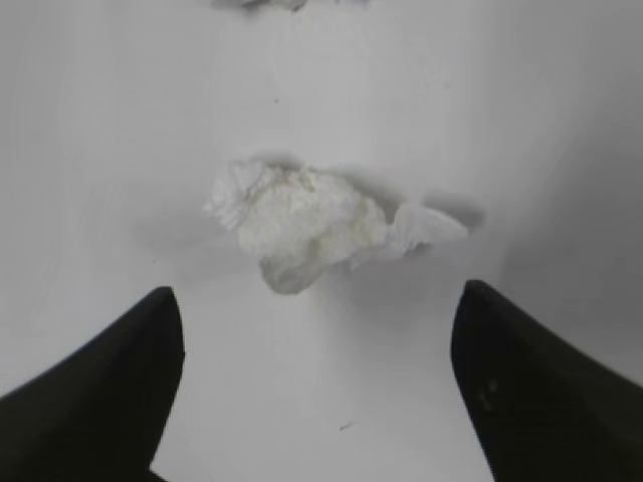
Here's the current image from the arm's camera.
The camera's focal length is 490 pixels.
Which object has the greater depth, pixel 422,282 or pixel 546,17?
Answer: pixel 422,282
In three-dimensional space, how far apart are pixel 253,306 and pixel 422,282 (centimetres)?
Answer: 6.6
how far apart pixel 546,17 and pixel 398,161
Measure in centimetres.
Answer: 5.6
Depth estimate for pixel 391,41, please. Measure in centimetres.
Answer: 14.8
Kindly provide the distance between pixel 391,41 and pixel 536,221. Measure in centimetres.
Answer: 7.0
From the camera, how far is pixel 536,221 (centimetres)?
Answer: 15.2
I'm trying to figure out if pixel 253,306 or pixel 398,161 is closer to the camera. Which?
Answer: pixel 398,161
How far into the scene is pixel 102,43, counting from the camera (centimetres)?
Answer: 17.2
